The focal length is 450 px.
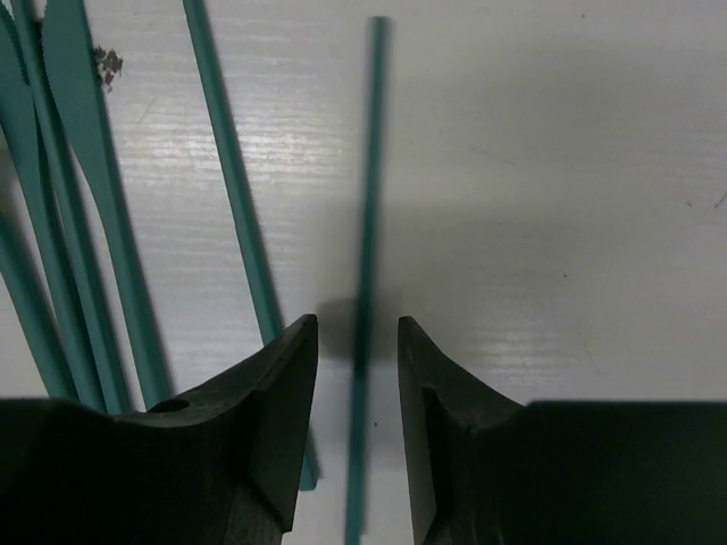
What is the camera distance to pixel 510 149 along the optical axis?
13.7cm

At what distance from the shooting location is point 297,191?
142mm

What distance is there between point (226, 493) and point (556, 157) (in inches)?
4.96

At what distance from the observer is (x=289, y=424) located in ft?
0.355

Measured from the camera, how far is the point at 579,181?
139 millimetres

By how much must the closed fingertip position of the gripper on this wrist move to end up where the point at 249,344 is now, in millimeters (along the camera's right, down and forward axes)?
(-38, 8, 8)

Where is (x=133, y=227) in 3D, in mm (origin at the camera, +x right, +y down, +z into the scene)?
(-80, -14, 147)

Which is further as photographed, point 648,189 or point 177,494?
point 648,189

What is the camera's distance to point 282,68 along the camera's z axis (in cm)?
13.3

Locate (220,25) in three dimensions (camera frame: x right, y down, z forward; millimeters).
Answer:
(-45, -72, 130)

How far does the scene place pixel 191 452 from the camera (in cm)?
5.2

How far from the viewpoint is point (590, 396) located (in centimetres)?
15.9

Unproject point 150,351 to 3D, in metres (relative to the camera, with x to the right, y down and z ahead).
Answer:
(-0.079, 0.029, 0.157)

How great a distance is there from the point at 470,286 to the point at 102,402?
0.460 ft

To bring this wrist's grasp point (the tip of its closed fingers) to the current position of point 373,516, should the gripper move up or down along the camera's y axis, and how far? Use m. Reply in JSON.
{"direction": "down", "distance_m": 0.079}

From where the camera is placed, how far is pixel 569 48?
12.9 cm

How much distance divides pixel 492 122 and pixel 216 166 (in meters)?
0.087

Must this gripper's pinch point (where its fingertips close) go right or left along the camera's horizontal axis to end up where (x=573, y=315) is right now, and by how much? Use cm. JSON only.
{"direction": "right", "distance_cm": 7.4}

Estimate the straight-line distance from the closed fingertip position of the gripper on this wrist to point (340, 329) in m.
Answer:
0.008

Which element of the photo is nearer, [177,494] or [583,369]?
[177,494]

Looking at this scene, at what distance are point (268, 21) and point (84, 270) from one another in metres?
0.101

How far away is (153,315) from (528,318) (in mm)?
130

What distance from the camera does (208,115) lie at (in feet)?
0.449

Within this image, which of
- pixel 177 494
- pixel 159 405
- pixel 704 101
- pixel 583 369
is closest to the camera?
pixel 177 494

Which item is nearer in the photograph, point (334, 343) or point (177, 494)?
point (177, 494)

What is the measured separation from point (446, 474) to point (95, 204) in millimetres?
140

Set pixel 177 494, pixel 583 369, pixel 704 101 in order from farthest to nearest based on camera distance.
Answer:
1. pixel 583 369
2. pixel 704 101
3. pixel 177 494
